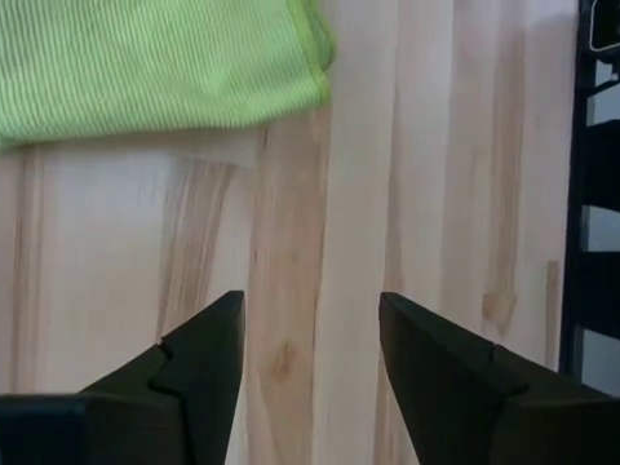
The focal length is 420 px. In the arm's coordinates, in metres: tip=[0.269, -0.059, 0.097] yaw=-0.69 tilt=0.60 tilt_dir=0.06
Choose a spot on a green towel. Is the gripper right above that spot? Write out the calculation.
Green towel: pixel (71, 69)
Where the gripper would land: (204, 286)
Error right in the picture ≈ -0.058 m
Error up in the picture ≈ 0.089 m
Picture right, in the arm's axes = (cos(yaw), sin(yaw)) = (cos(-0.69), sin(-0.69)) = (0.771, -0.637)
Picture up, in the arm's axes = (-sin(yaw), cos(yaw)) = (0.637, 0.771)
Move = error right · picture right + error up · picture up = -0.058 · (0.771, -0.637) + 0.089 · (0.637, 0.771) = (0.012, 0.106) m
Goal = tip + move = (0.269, -0.059) + (0.012, 0.106) = (0.281, 0.047) m
Distance to move = √(0.012² + 0.106²) = 0.107 m
Lined up (within 0.02 m)? 0.107 ≥ 0.02, so no
